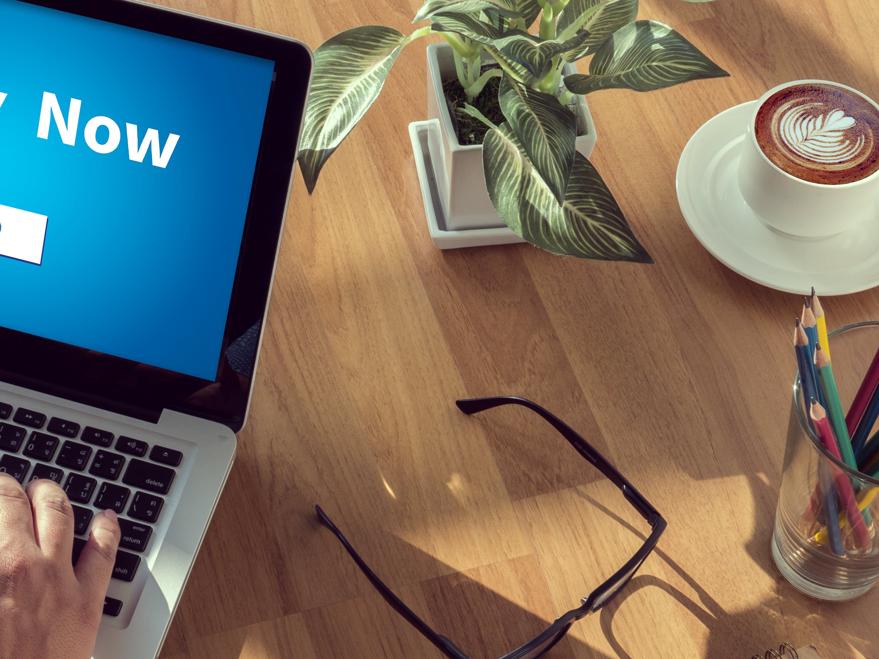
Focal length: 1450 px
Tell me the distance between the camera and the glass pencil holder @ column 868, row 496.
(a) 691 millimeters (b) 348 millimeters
(a)
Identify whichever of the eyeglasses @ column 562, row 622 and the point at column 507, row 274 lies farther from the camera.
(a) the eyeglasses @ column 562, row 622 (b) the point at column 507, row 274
(b)
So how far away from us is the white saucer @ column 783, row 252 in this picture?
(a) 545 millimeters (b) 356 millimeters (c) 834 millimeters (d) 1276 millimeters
(c)
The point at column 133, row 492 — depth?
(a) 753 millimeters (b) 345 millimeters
(a)
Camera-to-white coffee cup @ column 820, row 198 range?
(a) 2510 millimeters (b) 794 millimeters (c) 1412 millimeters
(b)
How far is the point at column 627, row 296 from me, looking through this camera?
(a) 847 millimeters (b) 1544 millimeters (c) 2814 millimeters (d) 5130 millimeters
(a)
